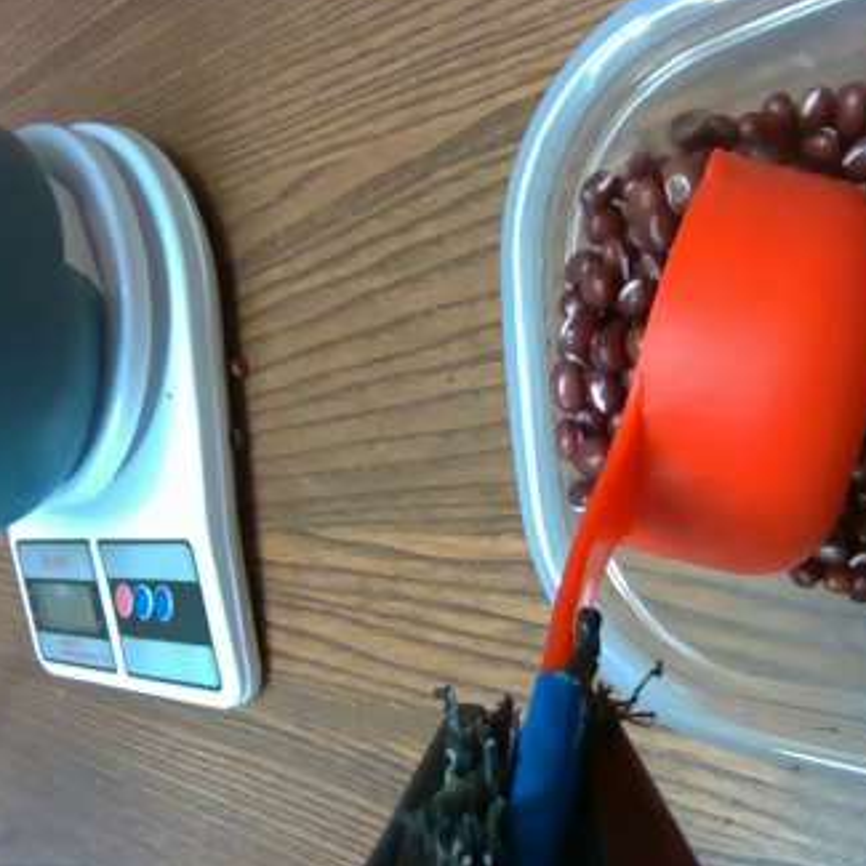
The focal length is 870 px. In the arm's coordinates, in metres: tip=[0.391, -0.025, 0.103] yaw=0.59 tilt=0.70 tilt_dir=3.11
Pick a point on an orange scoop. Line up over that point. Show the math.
Orange scoop: at (720, 488)
Where the gripper would land: (811, 603)
Error right in the image ≈ 0.006 m (measured parallel to the ground, though from here the point appears left of the landing spot)
Error up in the image ≈ 0.027 m
Image right, in the arm's axes = (cos(yaw), sin(yaw)) = (cos(0.59), sin(0.59)) = (0.831, 0.556)
Image up, in the arm's axes = (-sin(yaw), cos(yaw)) = (-0.556, 0.831)
Move = error right × image right + error up × image up = 0.006 × (0.831, 0.556) + 0.027 × (-0.556, 0.831) = (-0.010, 0.026) m
Goal = tip + move = (0.391, -0.025) + (-0.010, 0.026) = (0.381, 0.001) m
Length of the move = √((-0.010)² + 0.026²) = 0.028 m
Lined up before moving (within 0.02 m)? 0.028 ≥ 0.02, so no
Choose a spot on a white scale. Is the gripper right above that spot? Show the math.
White scale: at (129, 558)
Where the gripper would land: (811, 603)
Error right in the image ≈ -0.262 m
Error up in the image ≈ -0.021 m (measured parallel to the ground, though from here the point appears above the landing spot)
Image right, in the arm's axes = (cos(yaw), sin(yaw)) = (cos(0.59), sin(0.59)) = (0.831, 0.556)
Image up, in the arm's axes = (-sin(yaw), cos(yaw)) = (-0.556, 0.831)
Move = error right × image right + error up × image up = -0.262 × (0.831, 0.556) + (-0.021) × (-0.556, 0.831) = (-0.206, -0.163) m
Goal = tip + move = (0.391, -0.025) + (-0.206, -0.163) = (0.185, -0.188) m
Length of the move = √((-0.206)² + (-0.163)²) = 0.263 m
Lined up (within 0.02 m)? 0.263 ≥ 0.02, so no
